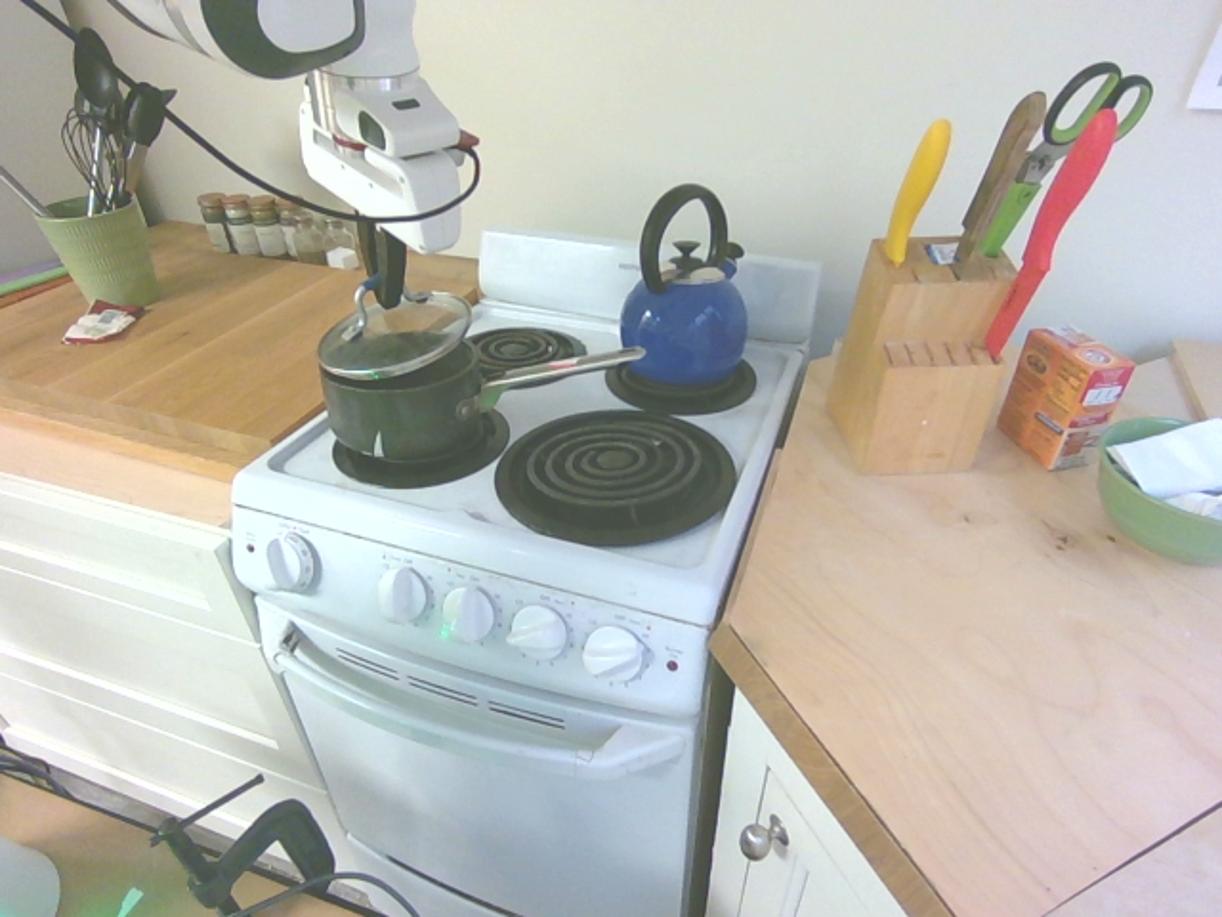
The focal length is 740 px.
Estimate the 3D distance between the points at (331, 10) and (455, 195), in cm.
14.8
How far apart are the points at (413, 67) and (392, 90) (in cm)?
2.6
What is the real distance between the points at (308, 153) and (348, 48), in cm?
18.7
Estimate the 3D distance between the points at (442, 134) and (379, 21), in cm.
8.3
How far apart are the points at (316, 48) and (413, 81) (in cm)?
9.8
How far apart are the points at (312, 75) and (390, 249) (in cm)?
15.0
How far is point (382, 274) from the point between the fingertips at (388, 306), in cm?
4.7
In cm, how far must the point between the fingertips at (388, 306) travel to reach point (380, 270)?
4.9
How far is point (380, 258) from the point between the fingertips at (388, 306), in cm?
6.1
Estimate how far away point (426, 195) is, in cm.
57.6
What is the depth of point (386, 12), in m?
0.53
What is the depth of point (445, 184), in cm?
58.4
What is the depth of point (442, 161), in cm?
58.1
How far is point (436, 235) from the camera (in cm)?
59.8
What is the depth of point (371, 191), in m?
0.62
